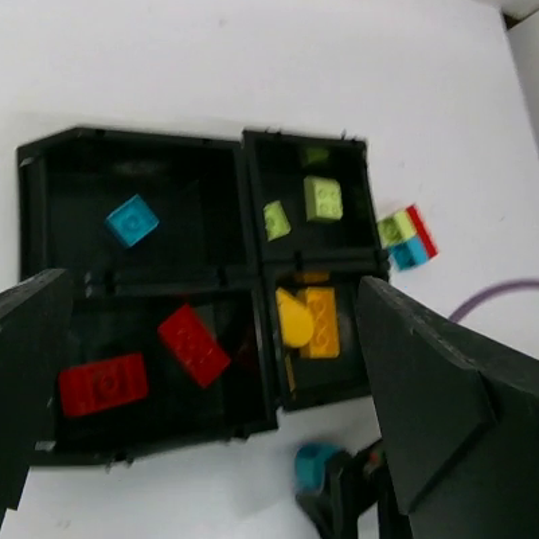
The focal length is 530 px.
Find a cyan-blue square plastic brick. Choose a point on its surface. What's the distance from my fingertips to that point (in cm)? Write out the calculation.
Where the fingertips would meet: pixel (210, 285), depth ~ 14.9 cm
Cyan-blue square plastic brick: pixel (132, 221), depth ~ 45.5 cm
Forward = object depth - fingertip depth = 45.5 - 14.9 = 30.6 cm
Right of the fingertips ~ -8.0 cm
Down from the fingertips ~ -2.1 cm
Distance = sqrt(forward**2 + right**2 + down**2) = sqrt(30.6**2 + (-8.0)**2 + (-2.1)**2) = 31.7 cm
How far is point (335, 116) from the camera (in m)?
0.628
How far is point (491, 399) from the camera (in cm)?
7.3
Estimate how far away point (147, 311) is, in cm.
45.8
